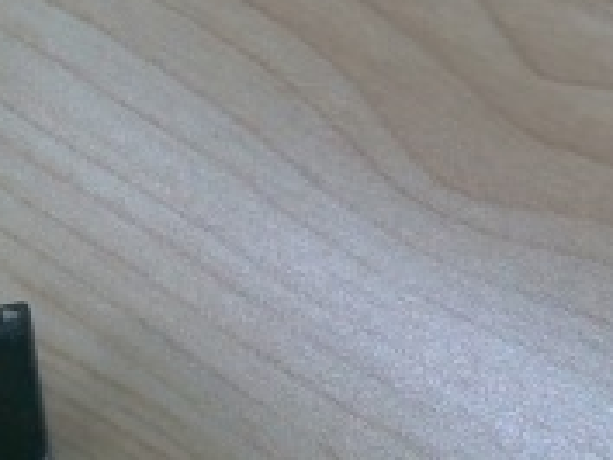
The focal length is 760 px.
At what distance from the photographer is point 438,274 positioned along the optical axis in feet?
0.341

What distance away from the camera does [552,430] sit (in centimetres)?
9.4

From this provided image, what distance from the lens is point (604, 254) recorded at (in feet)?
0.340

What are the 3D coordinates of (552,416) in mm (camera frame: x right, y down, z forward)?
(32, 24, 95)

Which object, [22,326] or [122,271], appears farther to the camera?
[122,271]

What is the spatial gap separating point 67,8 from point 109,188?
3.4 centimetres

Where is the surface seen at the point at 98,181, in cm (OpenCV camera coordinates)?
(-3.0, -0.7, 11.2)

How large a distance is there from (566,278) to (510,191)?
1.5cm

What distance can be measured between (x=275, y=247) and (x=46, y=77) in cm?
4.6

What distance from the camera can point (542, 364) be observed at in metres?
0.098

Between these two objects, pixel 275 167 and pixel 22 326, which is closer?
pixel 22 326

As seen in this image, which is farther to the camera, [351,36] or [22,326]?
[351,36]

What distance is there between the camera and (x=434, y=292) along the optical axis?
0.103 metres

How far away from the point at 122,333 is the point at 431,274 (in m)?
0.043

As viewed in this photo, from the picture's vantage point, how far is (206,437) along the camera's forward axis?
9.6 cm

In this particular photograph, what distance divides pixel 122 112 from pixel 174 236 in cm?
2.3

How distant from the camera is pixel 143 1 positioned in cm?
12.6

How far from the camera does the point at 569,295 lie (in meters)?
0.102

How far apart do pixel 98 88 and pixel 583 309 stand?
79mm

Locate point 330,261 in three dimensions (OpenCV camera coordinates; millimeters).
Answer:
(4, 5, 105)

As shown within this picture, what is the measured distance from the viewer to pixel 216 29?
0.123 meters
